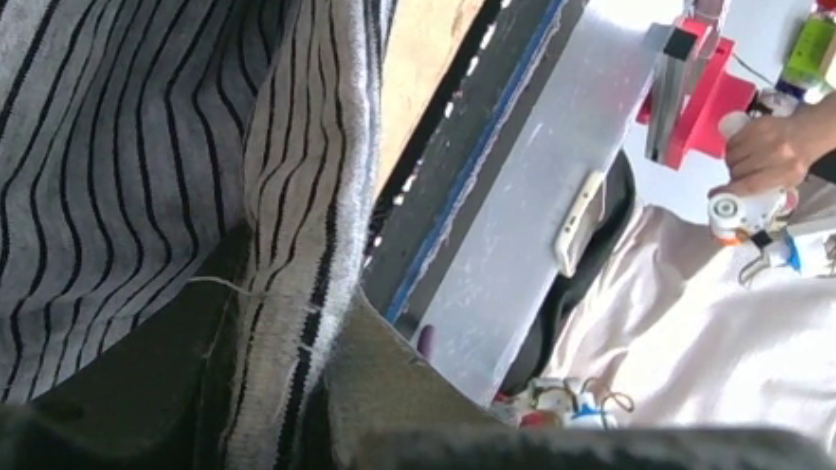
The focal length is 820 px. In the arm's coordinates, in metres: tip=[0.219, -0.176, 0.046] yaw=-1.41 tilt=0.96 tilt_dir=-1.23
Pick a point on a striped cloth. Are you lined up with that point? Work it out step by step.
Striped cloth: at (141, 55)
Spot straight below the gripper: (201, 200)
Offset right in the picture ≈ 0.001 m
Offset up in the picture ≈ 0.029 m
Picture right, in the arm's axes = (cos(yaw), sin(yaw)) = (cos(-1.41), sin(-1.41)) = (0.160, -0.987)
Picture up, in the arm's axes = (-sin(yaw), cos(yaw)) = (0.987, 0.160)
Move = offset right * picture right + offset up * picture up = 0.001 * (0.160, -0.987) + 0.029 * (0.987, 0.160) = (0.029, 0.004) m
Target = tip + move = (0.219, -0.176) + (0.029, 0.004) = (0.248, -0.172) m
Distance to move = sqrt(0.029^2 + 0.004^2) = 0.029 m
Lined up (within 0.02 m)? 0.029 >= 0.02, so no
